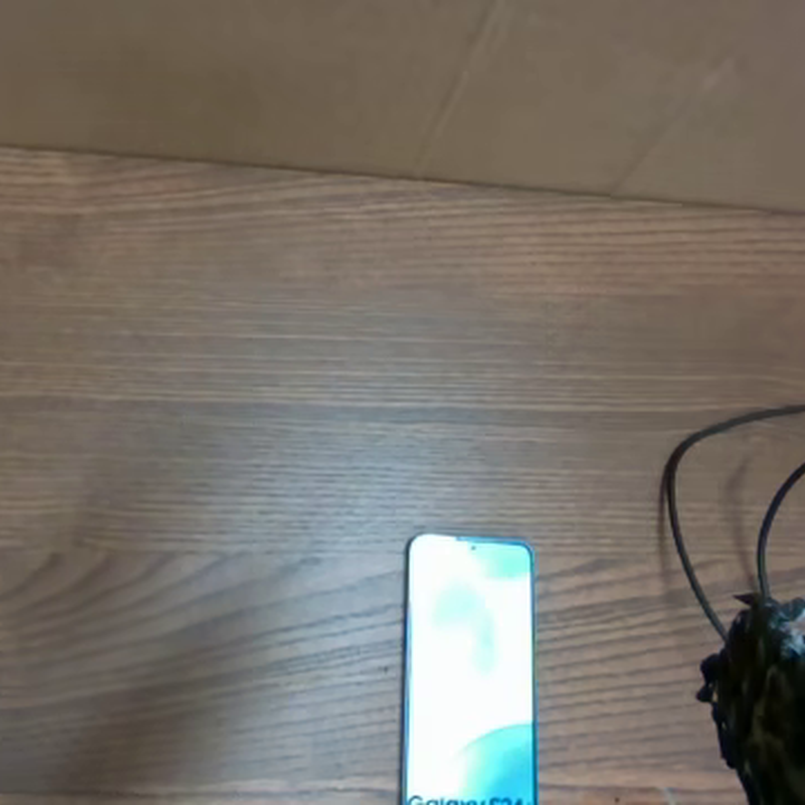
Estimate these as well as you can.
Q1. What's the planar correction from the current tool axis to the phone?
A1. 81 millimeters right and 258 millimeters down

Q2. Approach-axis distance from fingertips to the phone, please.
A2. Approximately 221 millimeters

